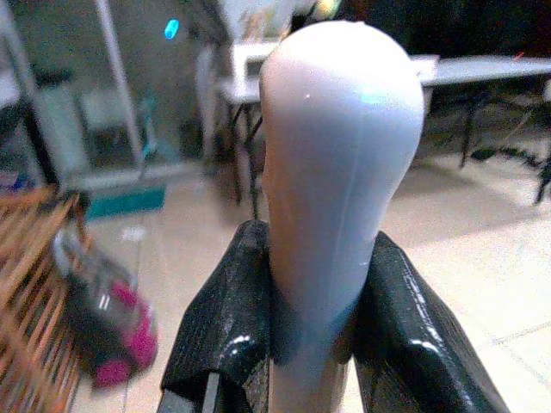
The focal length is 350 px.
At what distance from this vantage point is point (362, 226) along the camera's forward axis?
0.202 ft

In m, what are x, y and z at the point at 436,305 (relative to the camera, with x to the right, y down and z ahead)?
(0.028, 0.017, 0.061)

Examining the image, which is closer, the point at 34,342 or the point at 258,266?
the point at 258,266

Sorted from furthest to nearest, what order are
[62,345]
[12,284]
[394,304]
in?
[62,345]
[12,284]
[394,304]

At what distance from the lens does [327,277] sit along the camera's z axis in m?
0.06

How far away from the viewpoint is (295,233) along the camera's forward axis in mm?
62

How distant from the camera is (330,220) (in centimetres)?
6.0

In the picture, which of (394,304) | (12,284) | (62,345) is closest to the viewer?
(394,304)

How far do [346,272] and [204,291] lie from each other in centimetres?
2.7

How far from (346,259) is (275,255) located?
1.3cm

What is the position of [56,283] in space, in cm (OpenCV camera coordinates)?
(-62.3, 21.8, 98.3)

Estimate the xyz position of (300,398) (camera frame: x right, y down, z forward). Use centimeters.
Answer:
(0.5, 4.6, 8.4)

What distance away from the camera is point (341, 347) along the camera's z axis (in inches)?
2.89

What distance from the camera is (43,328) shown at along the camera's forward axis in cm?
90.1

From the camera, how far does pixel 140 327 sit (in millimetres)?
960

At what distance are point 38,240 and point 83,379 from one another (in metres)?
0.42

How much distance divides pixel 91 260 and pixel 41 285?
0.464ft

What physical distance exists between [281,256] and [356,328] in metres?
0.02

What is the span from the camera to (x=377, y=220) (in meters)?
0.06

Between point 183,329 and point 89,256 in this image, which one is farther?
point 89,256

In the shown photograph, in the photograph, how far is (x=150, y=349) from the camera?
0.97m

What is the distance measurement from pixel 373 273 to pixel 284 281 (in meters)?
0.02

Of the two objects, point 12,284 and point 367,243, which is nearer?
point 367,243
